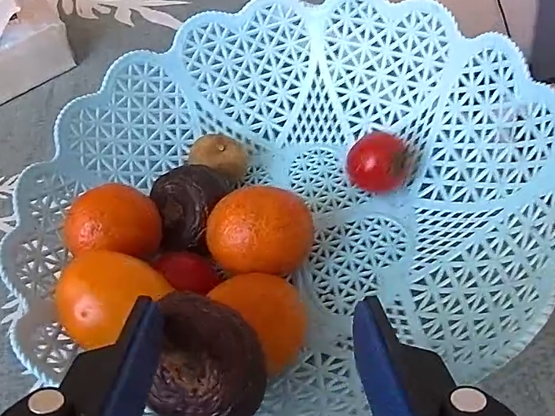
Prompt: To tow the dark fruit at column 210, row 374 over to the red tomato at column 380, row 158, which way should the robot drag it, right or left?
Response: Right

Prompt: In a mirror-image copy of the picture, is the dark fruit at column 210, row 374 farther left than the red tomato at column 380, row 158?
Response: No

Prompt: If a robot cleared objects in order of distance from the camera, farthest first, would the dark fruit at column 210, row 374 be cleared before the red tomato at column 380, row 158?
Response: No

